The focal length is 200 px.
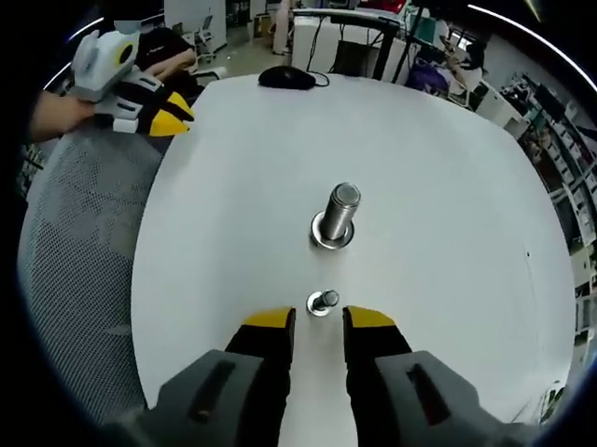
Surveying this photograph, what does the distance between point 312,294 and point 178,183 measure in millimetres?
198

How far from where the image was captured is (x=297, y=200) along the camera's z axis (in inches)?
7.77

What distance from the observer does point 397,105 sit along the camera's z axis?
1.077ft

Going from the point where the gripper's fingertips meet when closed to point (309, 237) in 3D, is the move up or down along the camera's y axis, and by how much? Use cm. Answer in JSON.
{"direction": "up", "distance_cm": 4.1}

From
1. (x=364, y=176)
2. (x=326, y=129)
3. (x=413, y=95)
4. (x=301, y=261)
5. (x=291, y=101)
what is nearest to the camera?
(x=301, y=261)

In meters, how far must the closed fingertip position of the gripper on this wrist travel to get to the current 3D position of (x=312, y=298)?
0.03

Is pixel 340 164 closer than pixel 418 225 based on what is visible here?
No

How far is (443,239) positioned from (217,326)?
0.25 metres

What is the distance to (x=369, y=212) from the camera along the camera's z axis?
199 millimetres

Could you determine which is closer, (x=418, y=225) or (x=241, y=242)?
(x=241, y=242)

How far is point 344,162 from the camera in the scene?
228 millimetres

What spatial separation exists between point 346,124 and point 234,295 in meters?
0.27

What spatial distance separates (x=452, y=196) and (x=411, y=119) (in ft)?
0.59

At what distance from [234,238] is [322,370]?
0.460ft

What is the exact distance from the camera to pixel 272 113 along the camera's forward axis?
0.879ft

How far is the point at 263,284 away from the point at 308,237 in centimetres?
5.8

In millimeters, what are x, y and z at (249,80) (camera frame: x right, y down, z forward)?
(-137, -309, 333)

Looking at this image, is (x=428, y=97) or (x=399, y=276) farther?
(x=428, y=97)

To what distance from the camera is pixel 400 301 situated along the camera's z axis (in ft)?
0.52

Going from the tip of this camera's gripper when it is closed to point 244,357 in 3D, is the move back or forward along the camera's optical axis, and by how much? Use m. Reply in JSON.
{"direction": "back", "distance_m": 0.068}

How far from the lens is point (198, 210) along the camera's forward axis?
0.597ft

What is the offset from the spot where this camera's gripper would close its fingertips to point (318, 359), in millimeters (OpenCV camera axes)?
(-6, 57, 3)

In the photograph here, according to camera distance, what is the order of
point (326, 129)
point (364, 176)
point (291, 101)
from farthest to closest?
point (291, 101) > point (326, 129) > point (364, 176)

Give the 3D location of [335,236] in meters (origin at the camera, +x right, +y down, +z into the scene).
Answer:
(0.019, 0.012, 0.161)

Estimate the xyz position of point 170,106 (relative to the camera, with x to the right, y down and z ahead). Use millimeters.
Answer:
(-170, -138, 159)

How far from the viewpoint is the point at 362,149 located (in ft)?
0.80

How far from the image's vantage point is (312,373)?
0.12m
